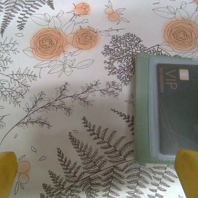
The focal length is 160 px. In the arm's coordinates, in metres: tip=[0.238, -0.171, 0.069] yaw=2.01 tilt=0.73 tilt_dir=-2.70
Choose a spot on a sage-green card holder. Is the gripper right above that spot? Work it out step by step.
Sage-green card holder: at (144, 108)
Where the gripper would land: (96, 153)
Offset right in the picture ≈ 0.046 m
Offset up in the picture ≈ 0.040 m
Picture right, in the arm's axes = (cos(yaw), sin(yaw)) = (cos(2.01), sin(2.01)) = (-0.425, 0.905)
Picture up, in the arm's axes = (-sin(yaw), cos(yaw)) = (-0.905, -0.425)
Move = offset right × picture right + offset up × picture up = 0.046 × (-0.425, 0.905) + 0.040 × (-0.905, -0.425) = (-0.056, 0.025) m
New position = tip + move = (0.238, -0.171) + (-0.056, 0.025) = (0.182, -0.146) m
Distance to move = √((-0.056)² + 0.025²) = 0.061 m
Lined up (within 0.02 m)? 0.061 ≥ 0.02, so no
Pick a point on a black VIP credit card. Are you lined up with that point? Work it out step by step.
Black VIP credit card: at (187, 108)
Where the gripper would land: (96, 153)
Offset right in the picture ≈ 0.085 m
Offset up in the picture ≈ 0.037 m
Picture right, in the arm's axes = (cos(yaw), sin(yaw)) = (cos(2.01), sin(2.01)) = (-0.425, 0.905)
Picture up, in the arm's axes = (-sin(yaw), cos(yaw)) = (-0.905, -0.425)
Move = offset right × picture right + offset up × picture up = 0.085 × (-0.425, 0.905) + 0.037 × (-0.905, -0.425) = (-0.070, 0.061) m
New position = tip + move = (0.238, -0.171) + (-0.070, 0.061) = (0.168, -0.110) m
Distance to move = √((-0.070)² + 0.061²) = 0.093 m
Lined up (within 0.02 m)? 0.093 ≥ 0.02, so no
